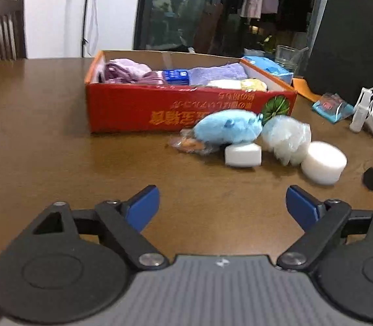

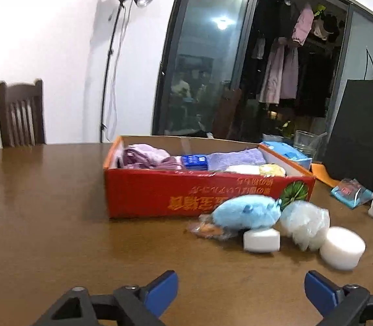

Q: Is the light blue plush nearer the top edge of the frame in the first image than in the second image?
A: yes
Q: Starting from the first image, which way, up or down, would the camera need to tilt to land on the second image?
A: up
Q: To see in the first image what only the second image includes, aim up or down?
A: up
